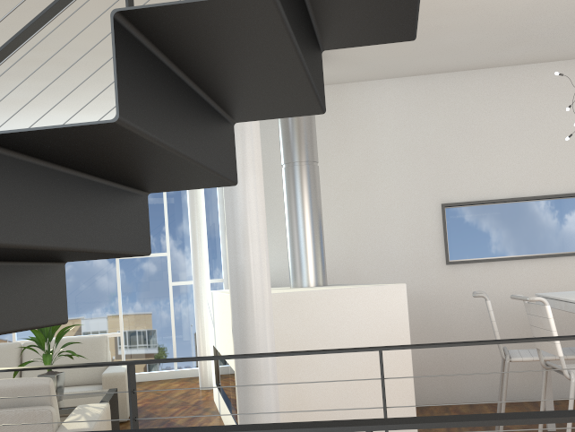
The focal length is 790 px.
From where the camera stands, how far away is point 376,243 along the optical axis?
17.6ft

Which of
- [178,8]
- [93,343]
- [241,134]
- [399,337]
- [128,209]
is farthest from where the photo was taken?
[93,343]

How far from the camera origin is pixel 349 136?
5430 mm

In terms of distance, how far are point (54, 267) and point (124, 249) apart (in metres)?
0.28

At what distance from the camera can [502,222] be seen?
5.35 metres

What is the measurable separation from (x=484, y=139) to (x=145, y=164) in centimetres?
405

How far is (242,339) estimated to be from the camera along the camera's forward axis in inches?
108

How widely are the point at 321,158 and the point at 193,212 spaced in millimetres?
1776

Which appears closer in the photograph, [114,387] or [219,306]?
[219,306]

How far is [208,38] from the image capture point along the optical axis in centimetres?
136

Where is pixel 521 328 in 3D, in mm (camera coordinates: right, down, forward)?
(1531, 736, 5198)

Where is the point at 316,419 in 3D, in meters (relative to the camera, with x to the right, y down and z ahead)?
(0.13, 0.89, 3.45)

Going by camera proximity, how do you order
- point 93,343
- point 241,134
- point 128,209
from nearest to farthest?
point 128,209, point 241,134, point 93,343

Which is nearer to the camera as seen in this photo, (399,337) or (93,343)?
(399,337)

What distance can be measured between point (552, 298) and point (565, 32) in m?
1.71

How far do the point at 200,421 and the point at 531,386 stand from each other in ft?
7.15

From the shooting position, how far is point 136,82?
1283 millimetres

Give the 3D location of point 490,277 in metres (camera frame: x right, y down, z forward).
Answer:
(1.34, 0.41, 5.25)

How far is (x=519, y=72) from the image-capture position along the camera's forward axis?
17.4 feet

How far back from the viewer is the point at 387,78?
5.41 metres

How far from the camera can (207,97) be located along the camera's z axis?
1.78 m

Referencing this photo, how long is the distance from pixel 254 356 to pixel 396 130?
3.51m

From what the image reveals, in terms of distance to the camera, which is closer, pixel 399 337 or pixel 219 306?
pixel 399 337
